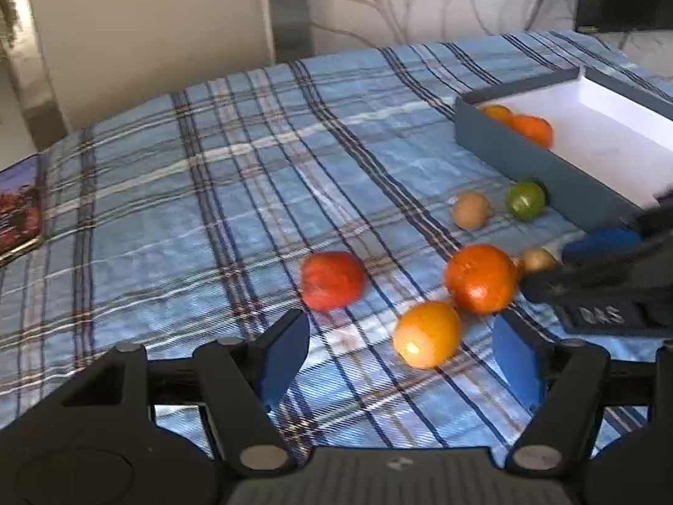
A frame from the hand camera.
### From the camera's view, the red fruit at pixel x=332, y=277 is on which side of the phone: left or right?
right

### Is the pixel column number of the phone higher than that of the image's centre column?
no

